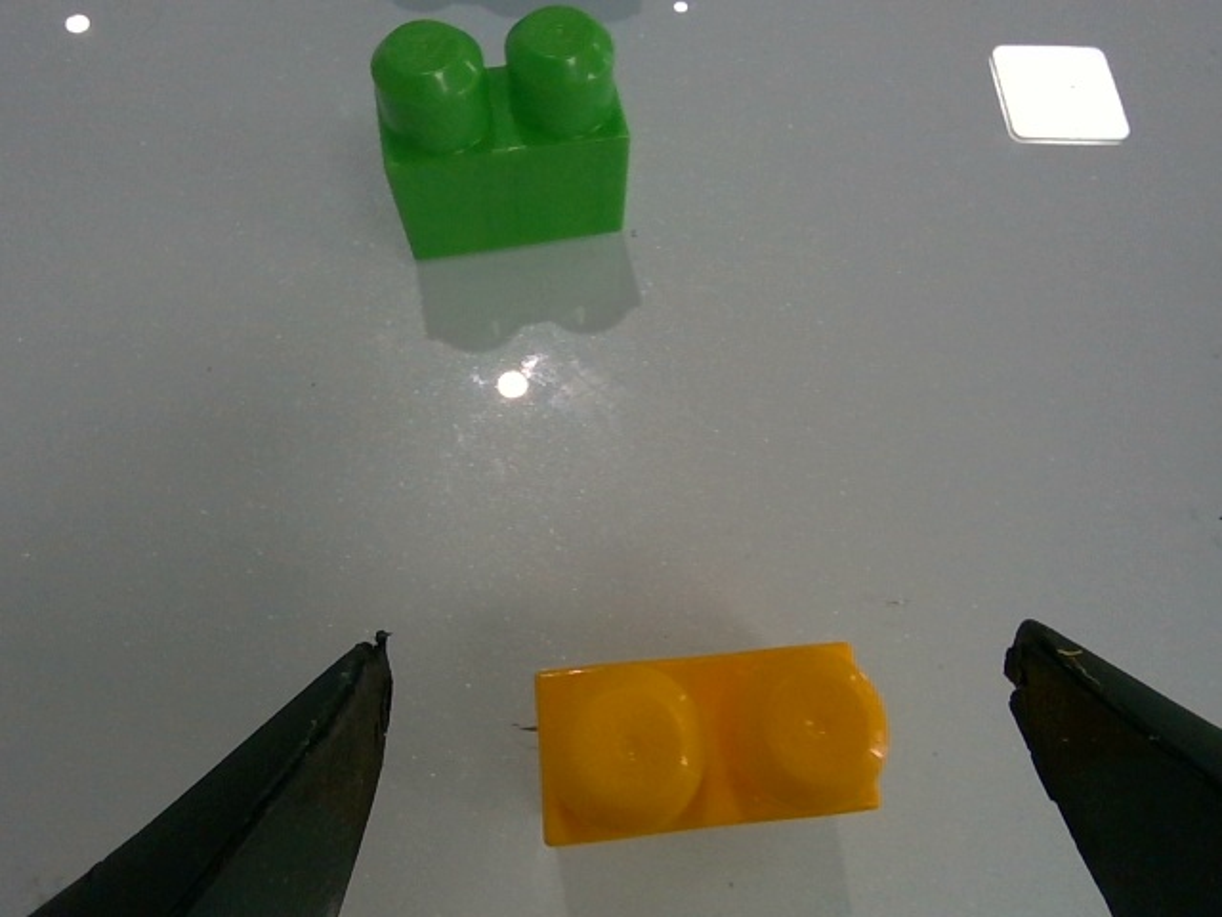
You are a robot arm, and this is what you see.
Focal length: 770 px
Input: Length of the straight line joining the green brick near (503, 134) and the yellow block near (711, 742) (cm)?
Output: Roughly 15.3 centimeters
